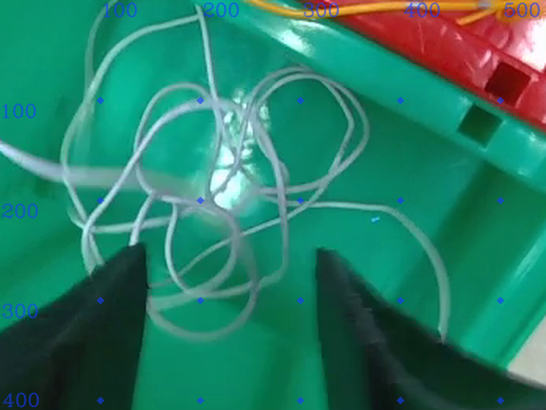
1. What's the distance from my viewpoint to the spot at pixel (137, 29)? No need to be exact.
205 mm
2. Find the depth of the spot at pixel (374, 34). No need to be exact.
120 mm
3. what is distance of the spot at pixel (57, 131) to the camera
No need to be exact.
205 mm
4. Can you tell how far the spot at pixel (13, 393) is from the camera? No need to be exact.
69 mm
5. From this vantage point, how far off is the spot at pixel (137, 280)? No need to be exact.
132 mm
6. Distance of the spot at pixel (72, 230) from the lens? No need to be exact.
210 mm
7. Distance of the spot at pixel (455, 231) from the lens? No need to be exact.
201 mm
